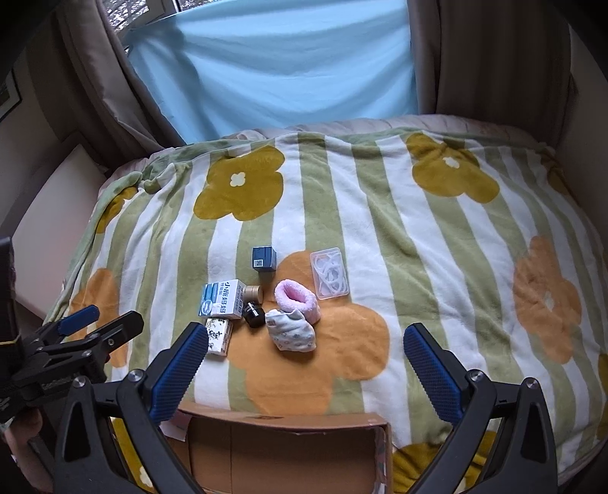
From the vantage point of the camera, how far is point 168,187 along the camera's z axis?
58.9 cm

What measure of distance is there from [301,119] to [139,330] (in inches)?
39.08

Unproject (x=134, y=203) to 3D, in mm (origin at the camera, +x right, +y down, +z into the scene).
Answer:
(-491, -161, 528)

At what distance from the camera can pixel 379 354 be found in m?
0.310

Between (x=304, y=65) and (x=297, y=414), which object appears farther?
(x=304, y=65)

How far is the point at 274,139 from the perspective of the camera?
61.4 cm

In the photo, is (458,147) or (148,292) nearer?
(148,292)

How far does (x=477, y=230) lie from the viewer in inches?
14.80

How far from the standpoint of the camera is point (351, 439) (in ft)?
0.833

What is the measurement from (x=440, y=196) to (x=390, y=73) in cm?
63.3

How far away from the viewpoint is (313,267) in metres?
0.409

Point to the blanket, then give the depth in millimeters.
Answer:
(418, 246), 393 millimeters

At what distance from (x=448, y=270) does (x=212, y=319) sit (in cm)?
42.3

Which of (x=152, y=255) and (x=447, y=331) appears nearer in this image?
(x=447, y=331)

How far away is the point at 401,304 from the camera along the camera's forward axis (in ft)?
1.119

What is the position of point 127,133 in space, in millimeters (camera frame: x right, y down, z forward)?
(-739, -525, 651)

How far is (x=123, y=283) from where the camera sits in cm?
43.6

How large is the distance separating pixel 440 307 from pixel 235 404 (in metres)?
0.362
